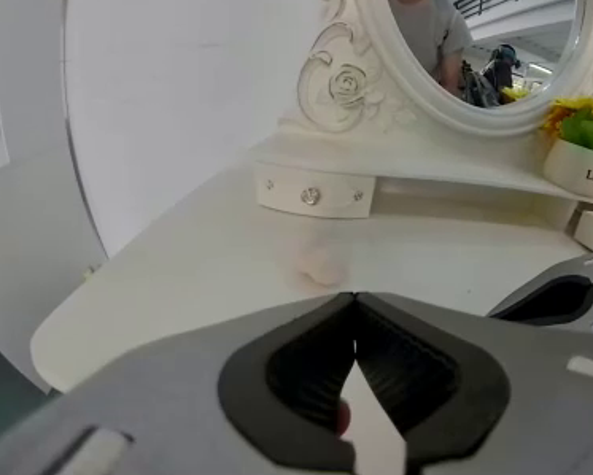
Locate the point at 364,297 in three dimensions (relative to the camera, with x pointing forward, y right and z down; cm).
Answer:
(10.6, 2.9, 2.8)

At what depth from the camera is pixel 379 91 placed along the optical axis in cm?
32.5

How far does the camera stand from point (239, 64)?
41.6cm

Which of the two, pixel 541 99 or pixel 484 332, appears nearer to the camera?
pixel 484 332

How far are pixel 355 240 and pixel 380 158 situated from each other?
133mm

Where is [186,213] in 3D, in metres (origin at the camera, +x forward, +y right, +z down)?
(0.358, -0.164, -0.031)

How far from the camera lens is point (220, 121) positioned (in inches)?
19.86

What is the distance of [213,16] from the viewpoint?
0.369 meters

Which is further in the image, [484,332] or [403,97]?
[403,97]

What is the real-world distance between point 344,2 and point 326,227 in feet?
1.156

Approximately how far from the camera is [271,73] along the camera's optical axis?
0.406 meters

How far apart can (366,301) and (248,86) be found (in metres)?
0.492

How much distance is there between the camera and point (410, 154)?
352 mm

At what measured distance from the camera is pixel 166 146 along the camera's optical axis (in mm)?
591

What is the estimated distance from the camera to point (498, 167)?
0.313 meters

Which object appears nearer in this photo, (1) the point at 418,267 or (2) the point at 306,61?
(1) the point at 418,267

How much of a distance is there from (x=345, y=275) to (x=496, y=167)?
33.3 cm

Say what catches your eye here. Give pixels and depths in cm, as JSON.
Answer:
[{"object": "knob", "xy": [312, 193], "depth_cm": 32.4}]
